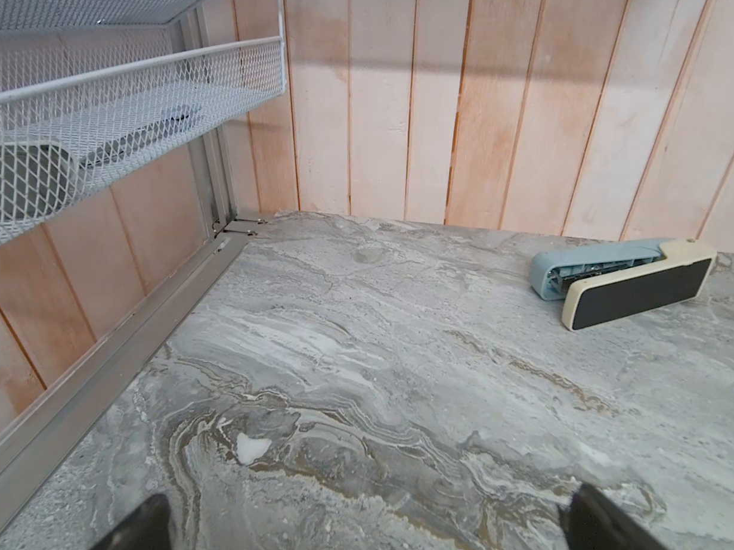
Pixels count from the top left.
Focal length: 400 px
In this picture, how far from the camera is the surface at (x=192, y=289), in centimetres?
The depth is 37.4 cm.

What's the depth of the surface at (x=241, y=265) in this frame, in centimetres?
40.2 cm from the camera.

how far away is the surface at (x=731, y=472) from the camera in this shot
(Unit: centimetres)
The surface at (x=731, y=472) sits about 22.5 cm away.

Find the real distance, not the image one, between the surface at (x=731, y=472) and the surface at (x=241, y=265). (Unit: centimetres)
Around 39.4 cm.

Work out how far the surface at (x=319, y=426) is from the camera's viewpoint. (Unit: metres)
The depth is 0.250 m.

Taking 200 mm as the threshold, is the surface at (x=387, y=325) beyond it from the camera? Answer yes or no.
yes

